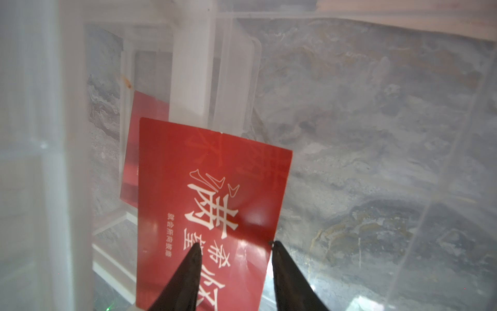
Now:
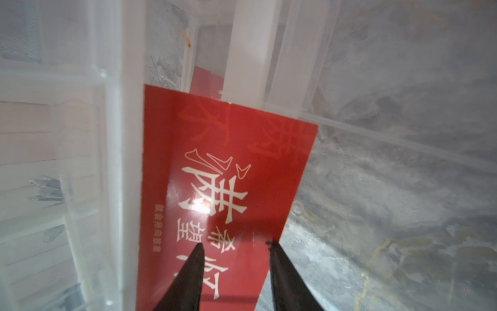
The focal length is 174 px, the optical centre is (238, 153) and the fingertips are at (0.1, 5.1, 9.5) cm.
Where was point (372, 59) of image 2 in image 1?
[293, 92]
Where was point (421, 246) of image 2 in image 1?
[339, 230]
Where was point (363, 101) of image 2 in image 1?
[290, 124]
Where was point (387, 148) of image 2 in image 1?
[310, 160]
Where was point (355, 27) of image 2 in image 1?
[278, 66]
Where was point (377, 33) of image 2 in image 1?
[293, 73]
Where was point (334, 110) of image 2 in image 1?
[270, 131]
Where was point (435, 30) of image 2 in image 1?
[329, 74]
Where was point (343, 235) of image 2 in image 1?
[288, 234]
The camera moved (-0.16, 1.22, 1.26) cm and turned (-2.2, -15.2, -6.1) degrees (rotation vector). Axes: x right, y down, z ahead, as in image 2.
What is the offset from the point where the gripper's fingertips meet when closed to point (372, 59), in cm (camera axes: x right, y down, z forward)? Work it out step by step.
Same point in image 1: (293, 92)
Lens distortion: small
With the camera's turn undone = (293, 92) rotated by (2.2, 15.2, 6.1) degrees = (359, 85)
Disparity in y = 85 − 59 = 26 px
Pixels from centre = 85 − 153 = -68 px
Depth = (focal length × move down − pixels from centre × move ahead) ÷ disparity = (174 × 1.22 − (-68) × 1.26) ÷ 26 = (212.28 − (-85.68)) ÷ 26 = 297.96 ÷ 26 = 11.5 cm
Right of the camera ≈ 8.9 cm
Down from the camera ≈ -5.8 cm
From the fingertips = (right, down, depth) − fingertips = (8.9, -5.8, 11.5) − (0.1, 5.1, 9.5) = (8.8, -10.9, 2.0) cm
Between the fingers? no
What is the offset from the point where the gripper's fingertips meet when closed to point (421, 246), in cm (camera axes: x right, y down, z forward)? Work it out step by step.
Same point in image 1: (339, 230)
Lens distortion: small
With the camera's turn undone = (339, 230) rotated by (2.2, 15.2, 6.1) degrees = (399, 253)
Disparity in x = 399 − 421 = -22 px
Pixels from centre = 399 − 238 = 161 px
Depth = (focal length × move right − pixels from centre × move ahead) ÷ disparity = (174 × (-0.16) − 161 × 1.26) ÷ (-22) = (-27.84 − 202.86) ÷ (-22) = -230.7 ÷ (-22) = 10.5 cm
Right of the camera ≈ 11.0 cm
Down from the camera ≈ 5.2 cm
From the fingertips = (right, down, depth) − fingertips = (11.0, 5.2, 10.5) − (0.1, 5.1, 9.5) = (10.9, 0.1, 1.0) cm
Between the fingers? no
